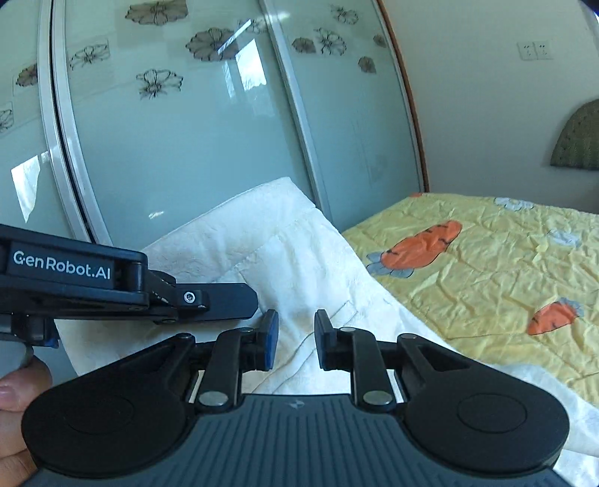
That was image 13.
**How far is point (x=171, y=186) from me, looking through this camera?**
In camera coordinates, point (x=171, y=186) has a depth of 0.723 m.

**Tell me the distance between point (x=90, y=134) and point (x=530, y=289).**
Going straight from point (x=90, y=134) to point (x=530, y=289) covers 0.967 m.

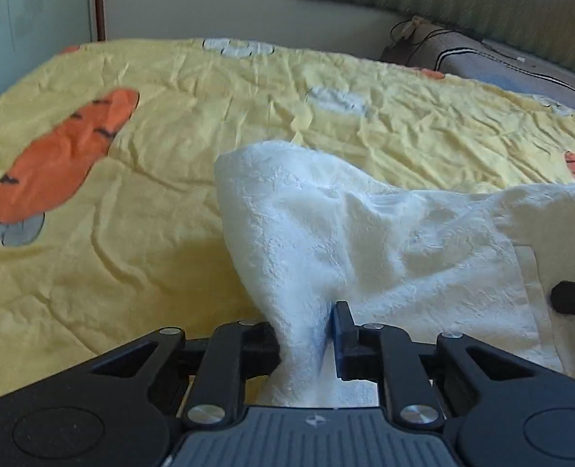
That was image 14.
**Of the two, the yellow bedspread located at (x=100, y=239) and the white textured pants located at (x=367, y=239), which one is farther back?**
Checking the yellow bedspread located at (x=100, y=239) against the white textured pants located at (x=367, y=239), the farther from the camera turns out to be the yellow bedspread.

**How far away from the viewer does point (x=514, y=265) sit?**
Point (x=514, y=265) sits 0.176 m from the camera.

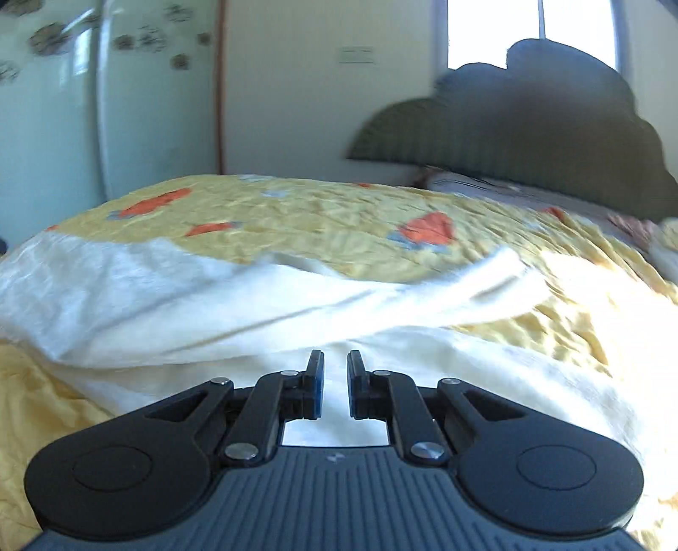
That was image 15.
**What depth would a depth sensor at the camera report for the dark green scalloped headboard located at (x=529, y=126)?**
The depth of the dark green scalloped headboard located at (x=529, y=126) is 1.155 m.

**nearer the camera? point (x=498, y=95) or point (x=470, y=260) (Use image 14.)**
Of point (x=498, y=95) and point (x=470, y=260), the lower depth value goes to point (x=470, y=260).

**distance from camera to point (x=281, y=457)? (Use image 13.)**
Point (x=281, y=457) lies at roughly 0.041 m from the camera.

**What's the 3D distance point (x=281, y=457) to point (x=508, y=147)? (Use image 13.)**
Measured point to point, point (x=281, y=457) and point (x=508, y=147) are 1.493 m apart.

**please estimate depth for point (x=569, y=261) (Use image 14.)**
The camera depth at point (x=569, y=261) is 0.168 m.

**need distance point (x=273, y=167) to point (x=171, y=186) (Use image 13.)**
The direct distance between point (x=273, y=167) and point (x=171, y=186) works out to 0.350 m.

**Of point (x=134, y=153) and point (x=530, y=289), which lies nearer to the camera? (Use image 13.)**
Comparing how far point (x=134, y=153) and point (x=530, y=289) are from the camera, the nearer is point (x=530, y=289).

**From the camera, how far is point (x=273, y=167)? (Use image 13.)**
The distance between the lens and point (x=273, y=167) is 0.909 m.

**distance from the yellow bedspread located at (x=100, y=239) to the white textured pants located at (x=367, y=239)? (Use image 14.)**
The actual distance between the yellow bedspread located at (x=100, y=239) and the white textured pants located at (x=367, y=239) is close to 0.163 m.

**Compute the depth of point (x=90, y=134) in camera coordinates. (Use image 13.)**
The picture puts point (x=90, y=134) at a depth of 0.545 m.

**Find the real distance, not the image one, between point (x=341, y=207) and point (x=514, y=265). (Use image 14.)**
As the crow flies, point (x=341, y=207) to point (x=514, y=265) is 0.106 m.

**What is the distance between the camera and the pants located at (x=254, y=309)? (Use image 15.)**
In camera coordinates, the pants located at (x=254, y=309) have a depth of 0.251 m.

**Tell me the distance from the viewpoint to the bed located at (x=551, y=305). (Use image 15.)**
The distance between the camera and the bed located at (x=551, y=305) comes out to 0.314 m.

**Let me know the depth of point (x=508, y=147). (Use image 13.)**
The camera depth at point (x=508, y=147) is 0.988 m.

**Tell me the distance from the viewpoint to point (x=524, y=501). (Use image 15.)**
The depth of point (x=524, y=501) is 0.038 m.

